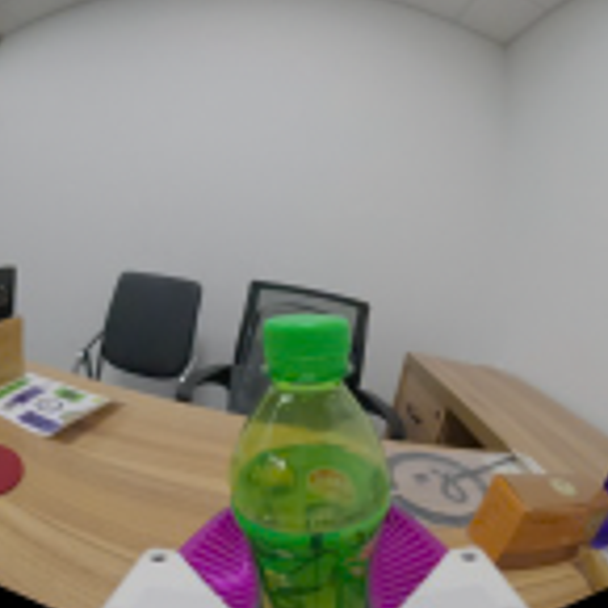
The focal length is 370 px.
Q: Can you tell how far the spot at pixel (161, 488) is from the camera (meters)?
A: It's 0.289 meters away.
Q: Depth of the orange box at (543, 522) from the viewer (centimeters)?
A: The depth is 22.2 centimeters.
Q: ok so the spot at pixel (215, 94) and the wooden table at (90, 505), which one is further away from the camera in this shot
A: The spot at pixel (215, 94).
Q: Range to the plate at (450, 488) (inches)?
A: The depth is 14.9 inches.
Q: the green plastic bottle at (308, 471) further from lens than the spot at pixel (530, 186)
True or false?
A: False
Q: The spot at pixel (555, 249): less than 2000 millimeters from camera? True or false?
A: True
